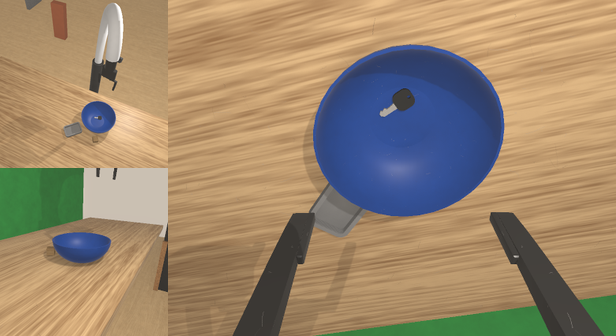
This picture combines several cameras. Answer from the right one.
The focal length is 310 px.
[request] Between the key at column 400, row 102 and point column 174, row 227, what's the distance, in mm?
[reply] around 393mm
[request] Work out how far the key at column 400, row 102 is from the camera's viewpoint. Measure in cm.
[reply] around 37.0cm
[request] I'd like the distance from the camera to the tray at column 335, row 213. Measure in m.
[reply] around 0.461m
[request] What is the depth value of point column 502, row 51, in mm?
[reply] around 354mm
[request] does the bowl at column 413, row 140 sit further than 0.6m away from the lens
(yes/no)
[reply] no
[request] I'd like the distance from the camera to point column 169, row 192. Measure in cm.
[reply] around 42.8cm
